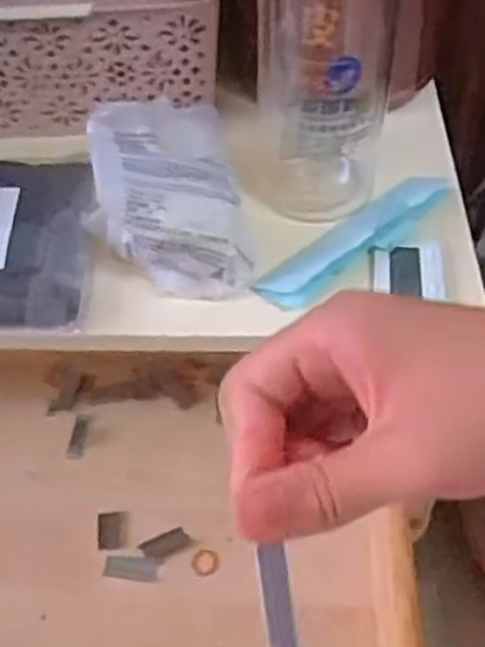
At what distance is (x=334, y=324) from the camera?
0.827 feet

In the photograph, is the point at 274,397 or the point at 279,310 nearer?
the point at 274,397

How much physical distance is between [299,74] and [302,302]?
0.195 metres

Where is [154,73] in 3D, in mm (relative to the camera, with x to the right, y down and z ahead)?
(-59, -168, 561)

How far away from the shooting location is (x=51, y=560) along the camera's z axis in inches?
21.08

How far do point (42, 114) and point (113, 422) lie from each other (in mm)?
224

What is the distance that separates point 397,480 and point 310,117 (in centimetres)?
29.8

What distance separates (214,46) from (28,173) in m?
0.151

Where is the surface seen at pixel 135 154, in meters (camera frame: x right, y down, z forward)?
(-0.061, -0.095, 0.472)

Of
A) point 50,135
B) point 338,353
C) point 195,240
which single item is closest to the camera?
point 338,353

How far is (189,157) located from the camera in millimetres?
491

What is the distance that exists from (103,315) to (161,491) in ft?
0.479

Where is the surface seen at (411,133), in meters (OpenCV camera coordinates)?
(0.121, -0.137, 0.611)

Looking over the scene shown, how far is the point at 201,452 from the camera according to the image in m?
0.578

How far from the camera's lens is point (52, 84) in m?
0.562

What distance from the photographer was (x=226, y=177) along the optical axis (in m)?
0.494

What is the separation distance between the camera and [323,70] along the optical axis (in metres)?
0.572

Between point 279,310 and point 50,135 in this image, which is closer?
point 279,310

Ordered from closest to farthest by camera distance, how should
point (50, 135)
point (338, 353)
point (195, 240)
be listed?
point (338, 353), point (195, 240), point (50, 135)

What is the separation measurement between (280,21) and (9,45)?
177 millimetres

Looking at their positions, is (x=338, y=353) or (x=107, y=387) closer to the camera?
(x=338, y=353)

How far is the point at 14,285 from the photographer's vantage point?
0.468 metres

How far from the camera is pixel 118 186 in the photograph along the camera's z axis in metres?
0.445
